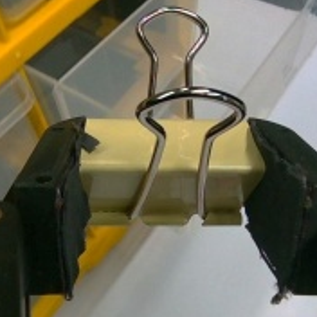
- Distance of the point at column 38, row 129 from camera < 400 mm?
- Yes.
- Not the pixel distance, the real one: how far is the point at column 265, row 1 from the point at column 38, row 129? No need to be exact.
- Approximately 136 mm.
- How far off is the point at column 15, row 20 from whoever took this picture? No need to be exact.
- Approximately 152 mm.
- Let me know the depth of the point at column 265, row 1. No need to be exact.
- Approximately 207 mm.
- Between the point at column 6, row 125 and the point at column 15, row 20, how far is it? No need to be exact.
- Approximately 43 mm.
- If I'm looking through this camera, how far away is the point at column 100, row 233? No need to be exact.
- Approximately 306 mm.
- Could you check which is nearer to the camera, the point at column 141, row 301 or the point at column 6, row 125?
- The point at column 6, row 125.
